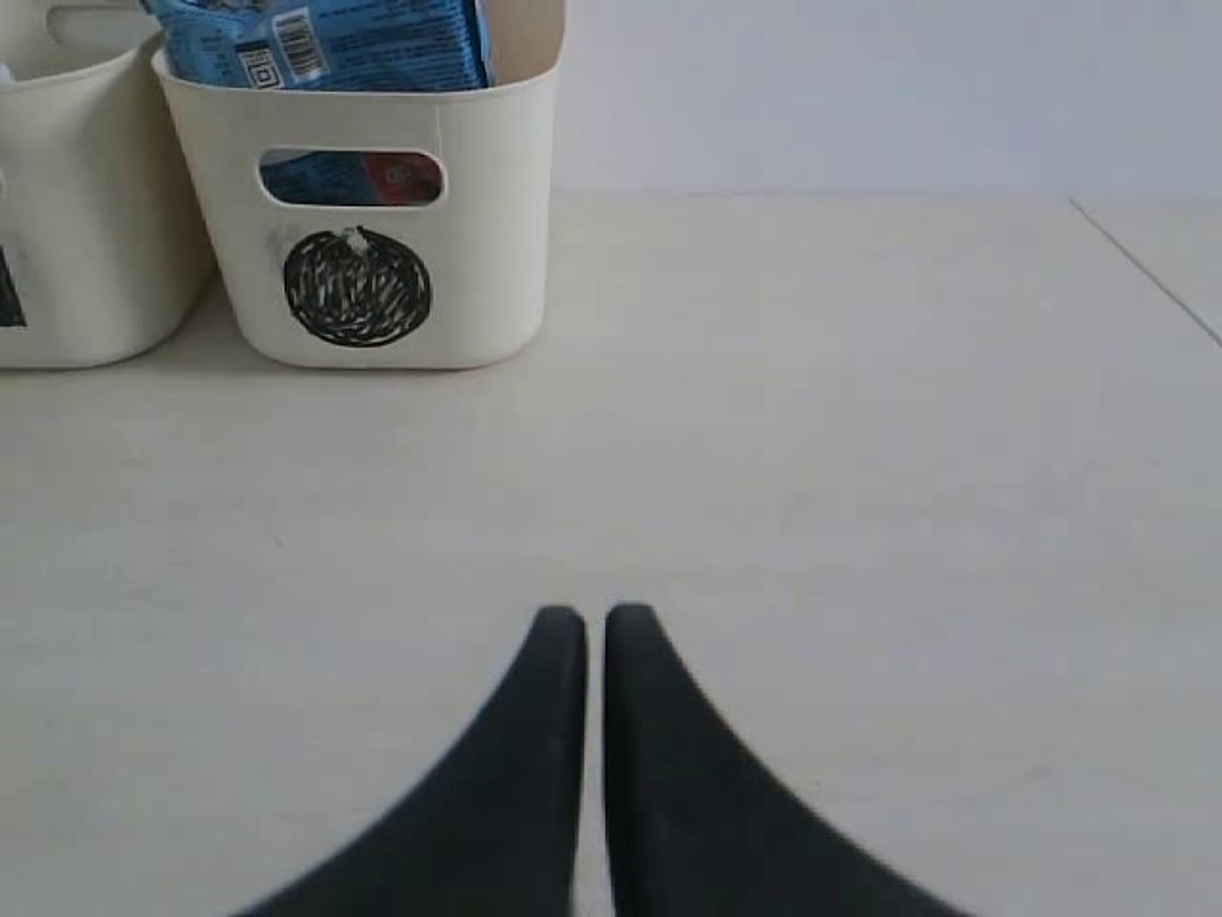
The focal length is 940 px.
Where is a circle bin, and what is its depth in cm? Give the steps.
Position in the image: (451, 300)
Endpoints: (209, 226), (551, 172)
Size in the image = sqrt((551 - 209)^2 + (226 - 172)^2) = 346 px
Physical size: about 15.6 cm
Depth = focal length * physical size / size in the image = 940 * 15.6 / 346 = 42.4 cm
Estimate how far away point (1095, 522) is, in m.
0.39
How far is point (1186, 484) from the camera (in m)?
0.41
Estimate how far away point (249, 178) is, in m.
0.40
